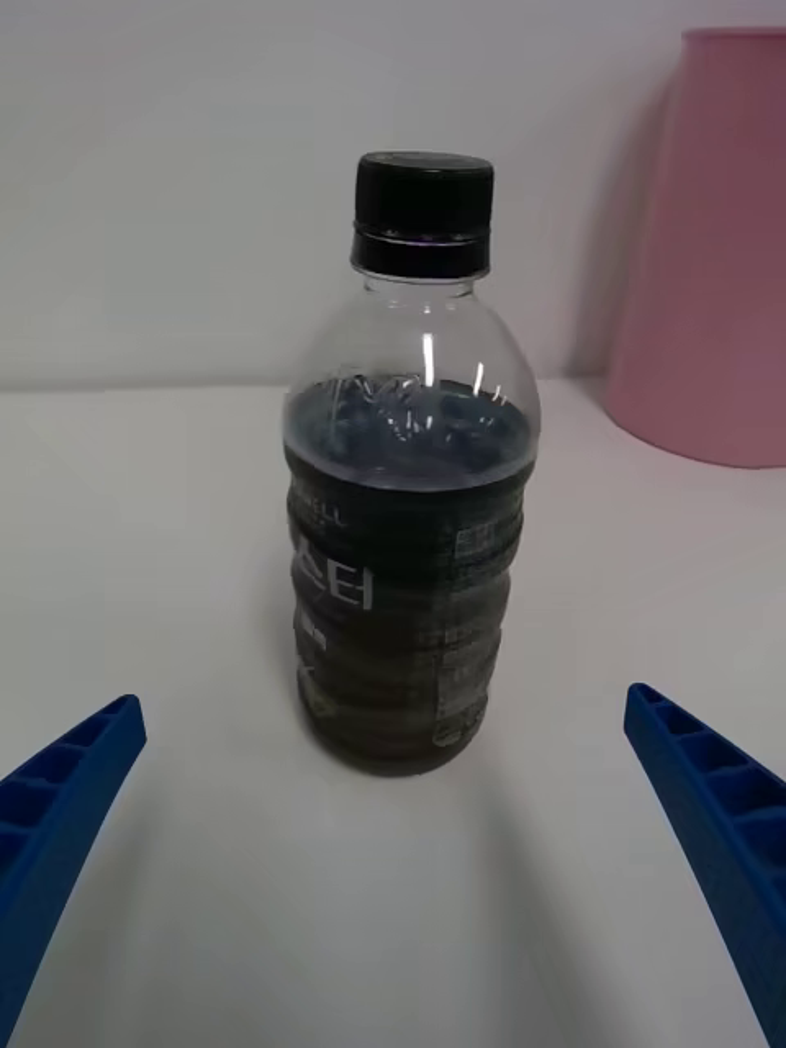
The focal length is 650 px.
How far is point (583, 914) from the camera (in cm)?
18.0
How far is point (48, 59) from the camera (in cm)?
36.4
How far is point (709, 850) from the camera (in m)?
0.107
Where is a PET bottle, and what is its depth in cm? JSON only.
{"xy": [411, 474], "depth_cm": 14.8}
